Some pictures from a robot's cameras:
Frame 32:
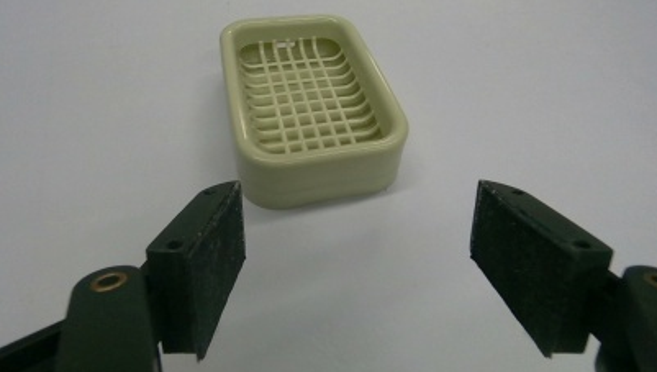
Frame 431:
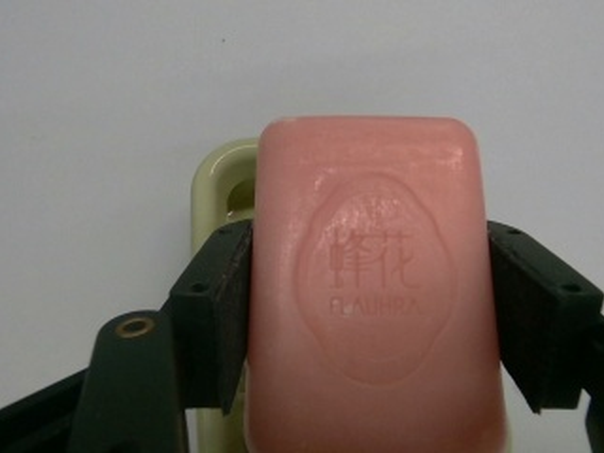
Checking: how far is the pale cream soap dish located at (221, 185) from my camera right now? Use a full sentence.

The photo places the pale cream soap dish located at (221, 185) at a depth of 5.7 in.

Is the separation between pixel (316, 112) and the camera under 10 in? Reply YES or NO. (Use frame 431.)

YES

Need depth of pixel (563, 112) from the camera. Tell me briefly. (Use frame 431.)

The photo places pixel (563, 112) at a depth of 7.5 in.

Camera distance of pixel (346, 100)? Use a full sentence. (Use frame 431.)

From where the picture was taken, pixel (346, 100) is about 7.6 in away.

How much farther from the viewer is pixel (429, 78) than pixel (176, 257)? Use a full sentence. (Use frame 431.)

From the camera, pixel (429, 78) is more distant than pixel (176, 257) by 1.4 in.

